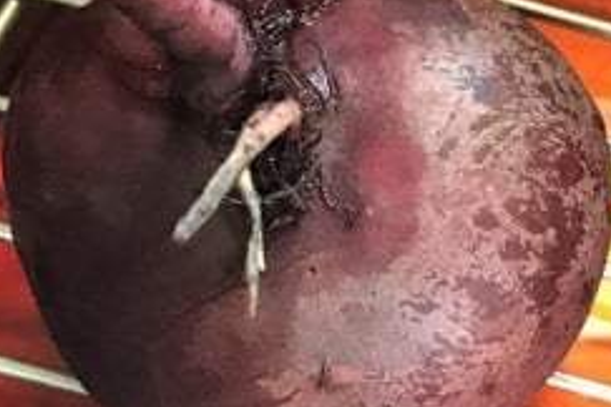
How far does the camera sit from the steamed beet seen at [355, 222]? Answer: 31.3 cm
